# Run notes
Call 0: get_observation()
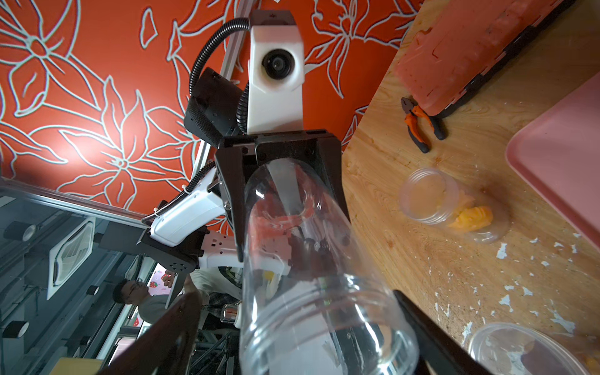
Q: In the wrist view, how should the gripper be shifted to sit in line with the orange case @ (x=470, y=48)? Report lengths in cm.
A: Right by 28 cm, up by 12 cm
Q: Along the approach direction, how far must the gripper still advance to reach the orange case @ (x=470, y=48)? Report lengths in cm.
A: 32 cm
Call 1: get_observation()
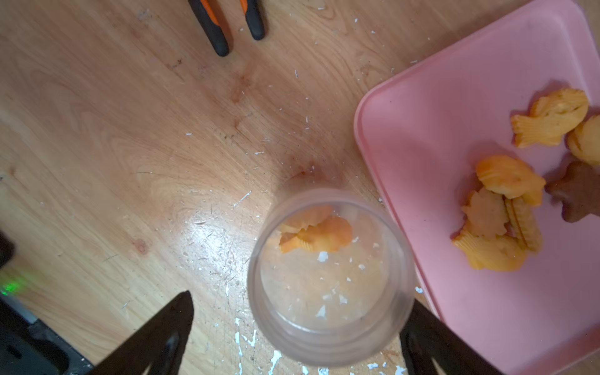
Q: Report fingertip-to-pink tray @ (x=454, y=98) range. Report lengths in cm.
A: 22 cm
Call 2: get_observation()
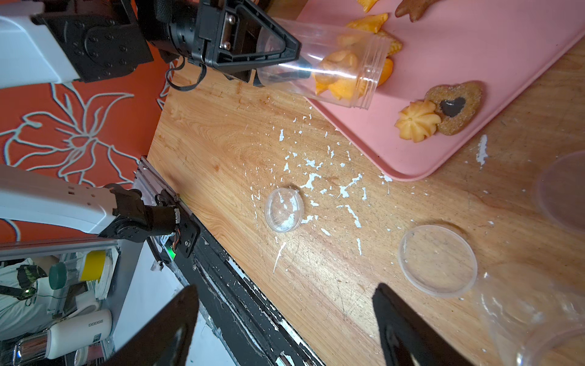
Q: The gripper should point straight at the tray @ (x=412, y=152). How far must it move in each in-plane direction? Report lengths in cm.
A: Right by 14 cm, up by 1 cm
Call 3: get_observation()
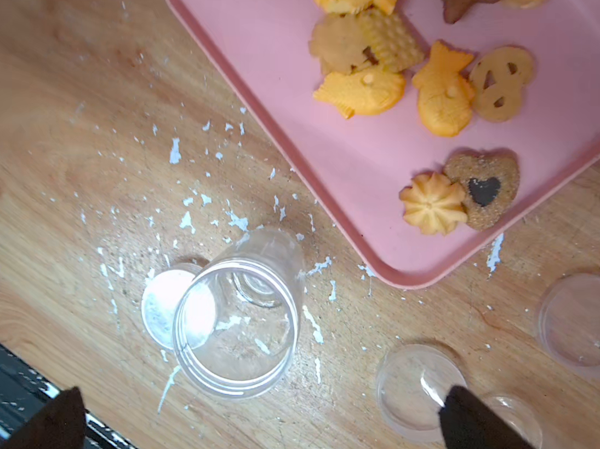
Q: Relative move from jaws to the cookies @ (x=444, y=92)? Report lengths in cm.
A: Right by 12 cm, up by 4 cm, forward by 19 cm
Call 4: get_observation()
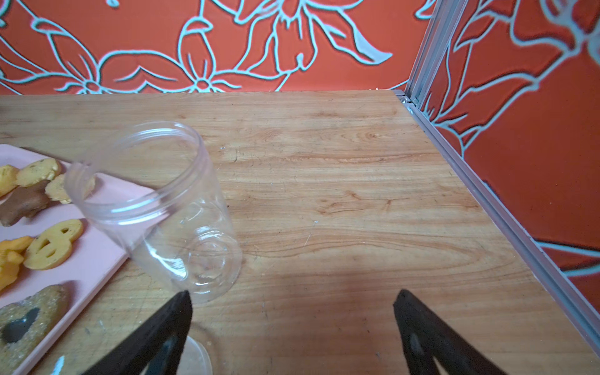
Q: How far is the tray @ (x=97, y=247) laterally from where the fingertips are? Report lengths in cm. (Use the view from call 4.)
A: Left by 19 cm
